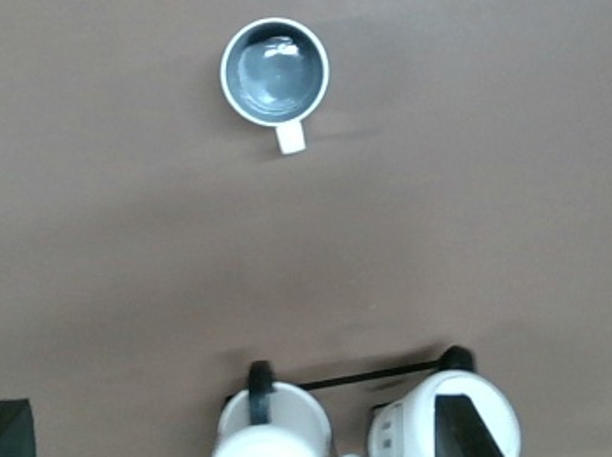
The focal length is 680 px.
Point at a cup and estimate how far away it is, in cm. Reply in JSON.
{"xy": [272, 63], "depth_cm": 60.0}
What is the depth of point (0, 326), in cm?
65.8
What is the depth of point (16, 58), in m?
0.620
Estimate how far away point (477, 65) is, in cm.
60.6
